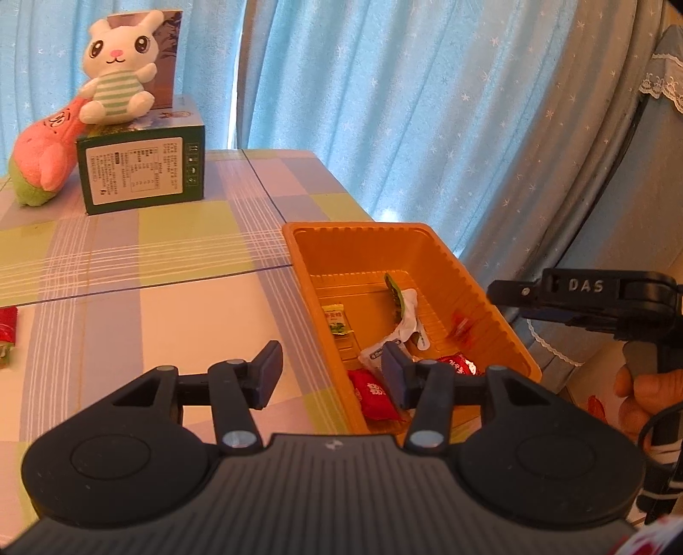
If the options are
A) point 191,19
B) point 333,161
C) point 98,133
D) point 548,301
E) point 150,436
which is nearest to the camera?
point 150,436

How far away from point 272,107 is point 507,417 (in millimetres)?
820

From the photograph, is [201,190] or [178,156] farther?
[201,190]

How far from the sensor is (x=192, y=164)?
0.43 m

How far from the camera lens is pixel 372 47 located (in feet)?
2.03

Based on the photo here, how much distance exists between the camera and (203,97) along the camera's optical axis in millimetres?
571

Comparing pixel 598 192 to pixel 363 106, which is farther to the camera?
pixel 598 192

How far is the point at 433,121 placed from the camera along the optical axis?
2.581 ft

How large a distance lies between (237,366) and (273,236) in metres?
0.36

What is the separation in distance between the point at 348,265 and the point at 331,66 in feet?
1.70

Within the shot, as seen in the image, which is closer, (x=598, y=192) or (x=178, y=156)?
(x=178, y=156)

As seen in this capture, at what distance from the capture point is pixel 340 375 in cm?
23.8

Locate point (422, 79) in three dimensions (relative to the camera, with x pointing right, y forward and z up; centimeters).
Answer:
(20.7, 67.1, 49.3)

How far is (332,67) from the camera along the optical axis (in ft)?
2.06

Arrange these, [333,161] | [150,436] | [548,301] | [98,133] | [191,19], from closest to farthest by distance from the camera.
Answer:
[150,436]
[548,301]
[98,133]
[191,19]
[333,161]

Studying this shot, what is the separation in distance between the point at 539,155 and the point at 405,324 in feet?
3.12

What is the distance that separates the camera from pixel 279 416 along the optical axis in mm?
264

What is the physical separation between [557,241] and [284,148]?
1.02 metres

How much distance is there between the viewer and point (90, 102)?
0.29 metres

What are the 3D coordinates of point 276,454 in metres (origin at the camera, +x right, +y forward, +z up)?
(-0.013, 0.056, -0.035)

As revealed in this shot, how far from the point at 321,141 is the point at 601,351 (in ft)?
4.37

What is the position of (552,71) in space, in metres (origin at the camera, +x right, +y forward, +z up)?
(0.627, 0.636, 0.598)
